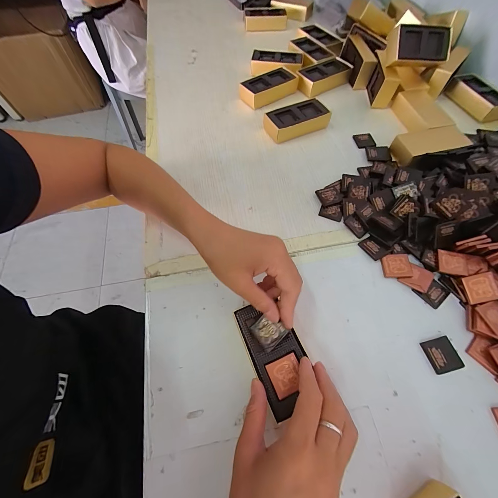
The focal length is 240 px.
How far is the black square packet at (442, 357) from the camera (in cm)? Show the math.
Endpoints: (433, 338), (452, 371)
True span ≈ 4.3 cm
Apparent span = √((452 - 433)² + (371 - 338)²) = 38 px
Depth = focal length × true span / apparent span = 240 × 4.3 / 38 = 27.2 cm
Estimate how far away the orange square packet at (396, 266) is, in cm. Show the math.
Endpoints: (381, 266), (411, 266)
True span ≈ 4.0 cm
Apparent span = 411 - 381 = 30 px
Depth = focal length × true span / apparent span = 240 × 4.0 / 30 = 32.0 cm
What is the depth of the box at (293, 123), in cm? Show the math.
Endpoints: (265, 130), (328, 109)
True span ≈ 12.5 cm
Apparent span = √((328 - 265)² + (130 - 109)²) = 66 px
Depth = focal length × true span / apparent span = 240 × 12.5 / 66 = 45.5 cm
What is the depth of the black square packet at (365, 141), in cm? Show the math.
Endpoints: (353, 140), (374, 140)
True span ≈ 3.9 cm
Apparent span = 374 - 353 = 21 px
Depth = focal length × true span / apparent span = 240 × 3.9 / 21 = 44.6 cm
